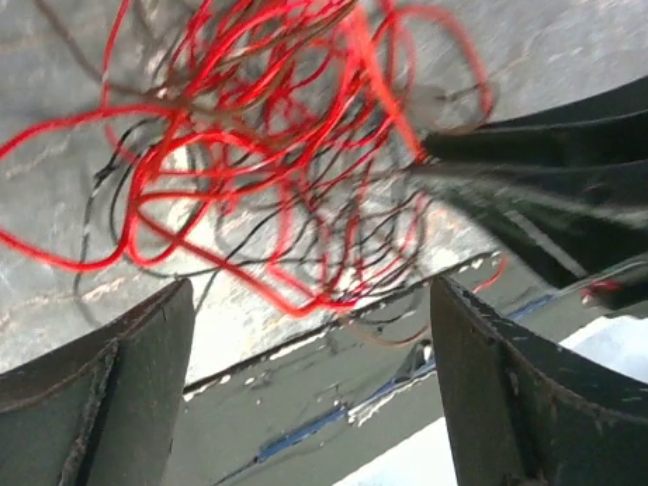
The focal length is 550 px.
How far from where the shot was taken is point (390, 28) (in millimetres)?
241

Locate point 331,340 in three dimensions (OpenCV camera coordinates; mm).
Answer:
(4, 52, 296)

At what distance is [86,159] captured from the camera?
19.1cm

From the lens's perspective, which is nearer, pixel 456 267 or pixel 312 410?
pixel 312 410

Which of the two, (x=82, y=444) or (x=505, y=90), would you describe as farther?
(x=505, y=90)

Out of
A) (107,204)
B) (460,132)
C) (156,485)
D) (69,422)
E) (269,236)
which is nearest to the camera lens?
(69,422)

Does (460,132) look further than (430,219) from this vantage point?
No

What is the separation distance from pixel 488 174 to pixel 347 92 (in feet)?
0.231

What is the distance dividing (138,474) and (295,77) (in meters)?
0.166

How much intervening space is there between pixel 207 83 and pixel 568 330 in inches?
14.13

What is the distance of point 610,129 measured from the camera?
0.618ft

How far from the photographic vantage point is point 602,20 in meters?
0.321

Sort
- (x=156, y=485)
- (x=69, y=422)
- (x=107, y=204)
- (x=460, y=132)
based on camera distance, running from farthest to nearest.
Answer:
(x=460, y=132) → (x=107, y=204) → (x=156, y=485) → (x=69, y=422)

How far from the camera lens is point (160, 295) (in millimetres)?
128

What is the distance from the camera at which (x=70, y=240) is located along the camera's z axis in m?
0.200

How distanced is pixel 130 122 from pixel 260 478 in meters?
0.206

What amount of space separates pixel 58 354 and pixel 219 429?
0.644 feet

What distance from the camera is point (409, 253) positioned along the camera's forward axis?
305 millimetres

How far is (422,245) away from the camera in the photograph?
30.9 centimetres

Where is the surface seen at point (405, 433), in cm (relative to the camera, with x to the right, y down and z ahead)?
(5.3, 12.4, 36.5)

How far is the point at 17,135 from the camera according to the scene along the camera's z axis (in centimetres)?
17.6

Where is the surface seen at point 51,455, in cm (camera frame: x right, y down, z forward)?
(-3.4, 2.7, 6.9)
